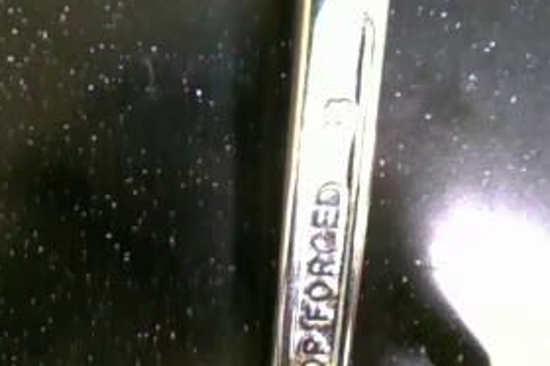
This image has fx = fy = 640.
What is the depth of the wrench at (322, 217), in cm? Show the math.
Real span ≈ 1.3 cm
Opposite edges: (284, 215), (366, 221)
Span in the image = √((366 - 284)² + (221 - 215)²) = 82 px
Distance = focal length · real span / span in the image = 640 · 1.3 / 82 = 10.1 cm
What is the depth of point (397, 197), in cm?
9.8
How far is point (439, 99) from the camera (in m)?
0.096
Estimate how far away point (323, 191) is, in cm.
9.4
